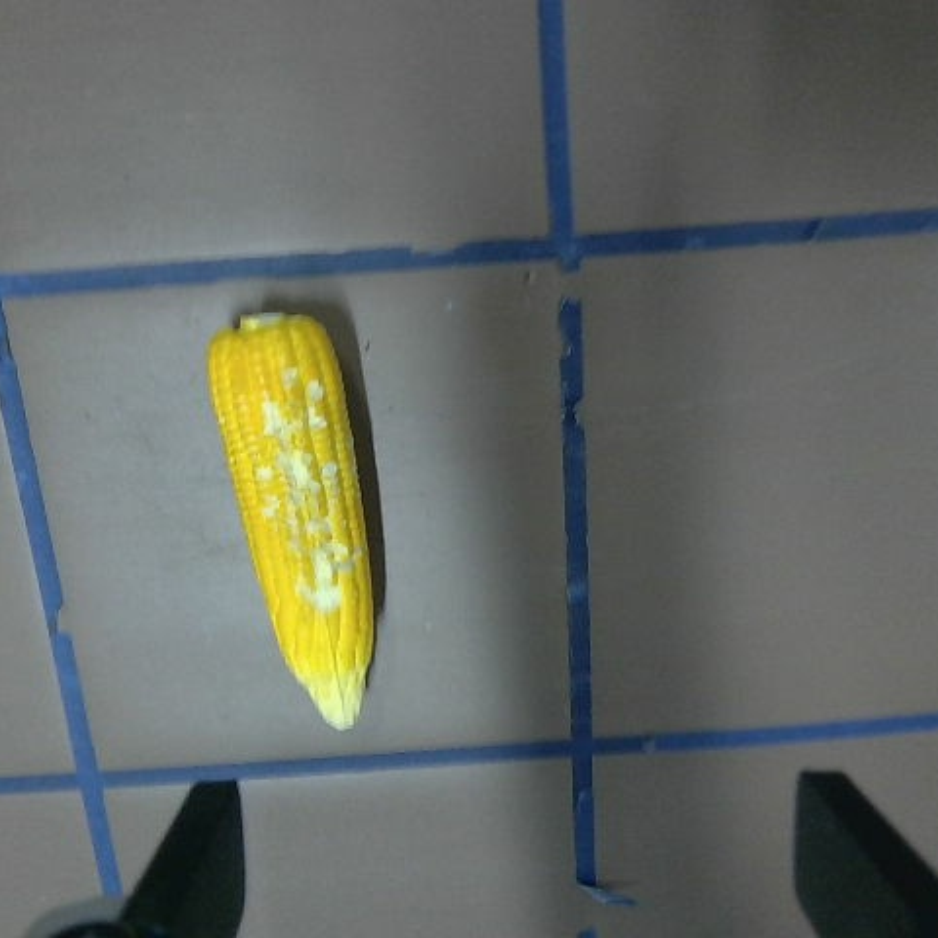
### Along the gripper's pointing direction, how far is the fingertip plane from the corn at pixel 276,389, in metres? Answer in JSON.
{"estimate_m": 0.19}

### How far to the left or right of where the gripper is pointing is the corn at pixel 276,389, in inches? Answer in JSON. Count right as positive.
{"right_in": -3}

